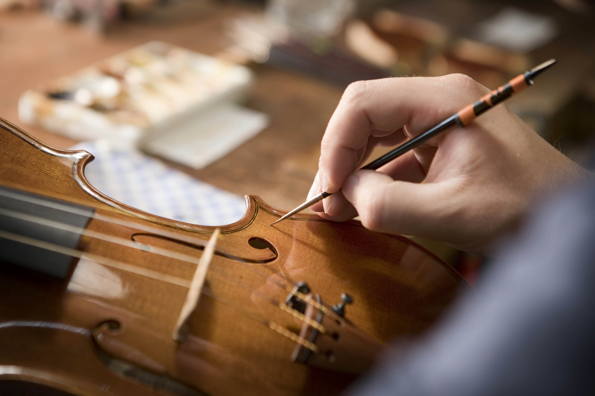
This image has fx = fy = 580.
### Which object, the fine paintbrush or the white paper at (207,135), has more distance to the camera? Tell me briefly.
Farther: the white paper

